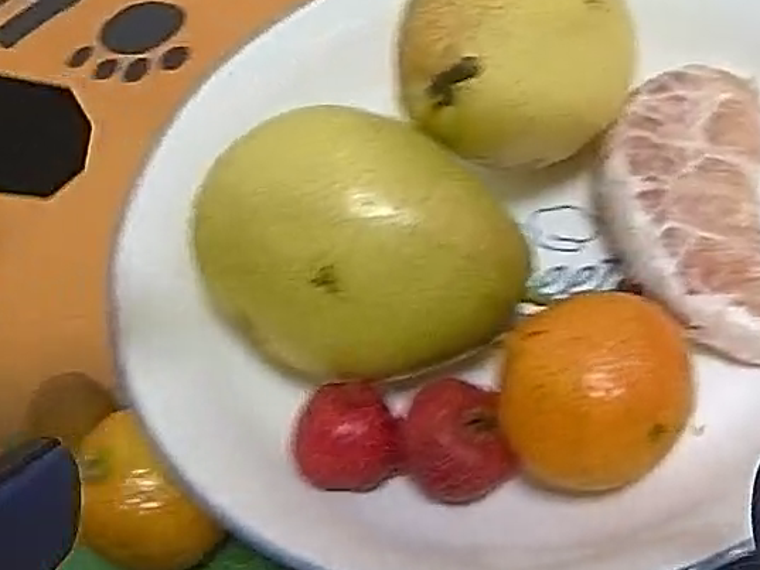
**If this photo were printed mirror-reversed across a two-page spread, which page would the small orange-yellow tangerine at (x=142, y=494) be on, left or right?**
Right.

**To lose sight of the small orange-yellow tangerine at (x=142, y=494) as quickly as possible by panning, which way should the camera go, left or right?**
Right.

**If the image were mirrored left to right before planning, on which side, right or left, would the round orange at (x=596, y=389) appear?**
Left.

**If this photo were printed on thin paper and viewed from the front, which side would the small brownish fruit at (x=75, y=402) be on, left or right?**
Left.

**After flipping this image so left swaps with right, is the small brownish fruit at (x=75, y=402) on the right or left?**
Right.

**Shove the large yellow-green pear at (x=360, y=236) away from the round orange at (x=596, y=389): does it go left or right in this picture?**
Left.

